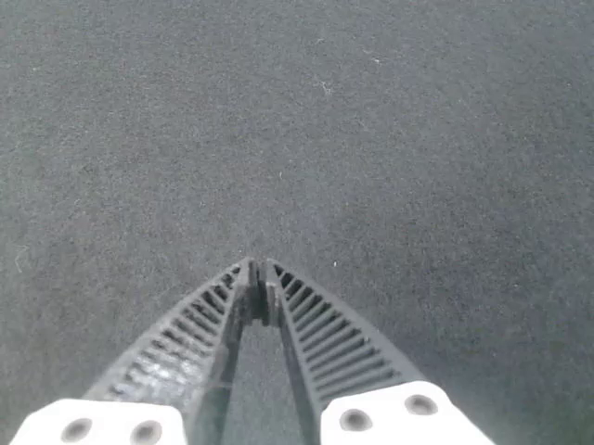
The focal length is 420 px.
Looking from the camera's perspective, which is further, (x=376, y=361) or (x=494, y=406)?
(x=494, y=406)

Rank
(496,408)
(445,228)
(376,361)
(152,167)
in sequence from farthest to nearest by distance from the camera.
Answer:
(152,167) → (445,228) → (496,408) → (376,361)

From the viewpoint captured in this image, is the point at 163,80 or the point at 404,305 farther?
the point at 163,80

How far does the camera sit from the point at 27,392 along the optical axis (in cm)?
17.6

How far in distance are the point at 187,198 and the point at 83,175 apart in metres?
0.056

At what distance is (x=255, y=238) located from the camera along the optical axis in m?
0.183

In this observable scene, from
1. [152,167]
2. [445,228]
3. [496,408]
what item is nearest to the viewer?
[496,408]

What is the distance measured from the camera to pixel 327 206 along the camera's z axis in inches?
7.21

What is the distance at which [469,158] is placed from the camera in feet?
0.592

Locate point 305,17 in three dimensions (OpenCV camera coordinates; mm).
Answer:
(7, -102, 217)

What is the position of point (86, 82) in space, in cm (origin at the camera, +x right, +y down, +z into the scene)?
(-10.8, -7.1, 22.4)

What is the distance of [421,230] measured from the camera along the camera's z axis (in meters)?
0.174

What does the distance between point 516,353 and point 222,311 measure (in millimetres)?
112

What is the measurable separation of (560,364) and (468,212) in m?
0.064

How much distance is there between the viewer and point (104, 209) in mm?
198

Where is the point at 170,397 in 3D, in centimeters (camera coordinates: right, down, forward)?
(-2.4, 3.5, 8.2)

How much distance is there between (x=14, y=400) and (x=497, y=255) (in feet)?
0.678

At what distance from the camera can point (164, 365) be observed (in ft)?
0.292

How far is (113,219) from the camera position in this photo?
0.196 meters

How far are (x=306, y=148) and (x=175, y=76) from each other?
8.1cm

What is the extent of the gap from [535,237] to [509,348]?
0.145 ft

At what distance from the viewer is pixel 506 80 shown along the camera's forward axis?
190 mm

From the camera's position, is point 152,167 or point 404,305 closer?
point 404,305
